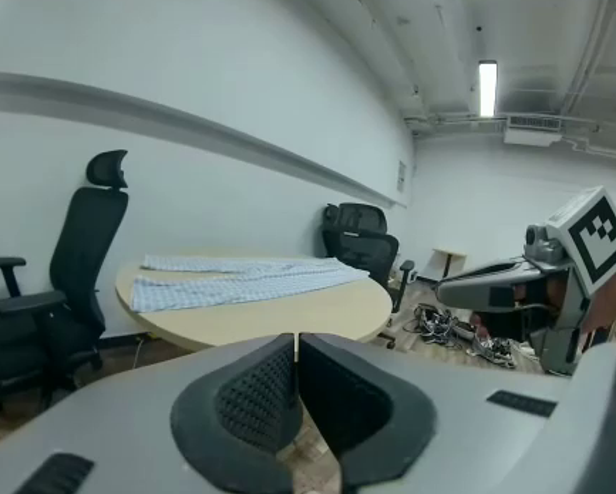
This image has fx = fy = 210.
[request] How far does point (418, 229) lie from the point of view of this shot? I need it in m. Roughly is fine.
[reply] 4.18 metres.
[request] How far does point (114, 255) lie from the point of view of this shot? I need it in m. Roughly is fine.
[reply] 0.96 metres.
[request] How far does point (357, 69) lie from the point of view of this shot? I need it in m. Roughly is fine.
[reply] 2.16 metres.
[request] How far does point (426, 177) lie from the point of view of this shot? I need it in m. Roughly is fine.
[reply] 4.07 metres.
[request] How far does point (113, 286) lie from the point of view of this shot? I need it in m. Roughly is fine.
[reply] 0.97 metres.
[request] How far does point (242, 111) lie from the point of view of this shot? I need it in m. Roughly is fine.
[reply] 1.25 metres.
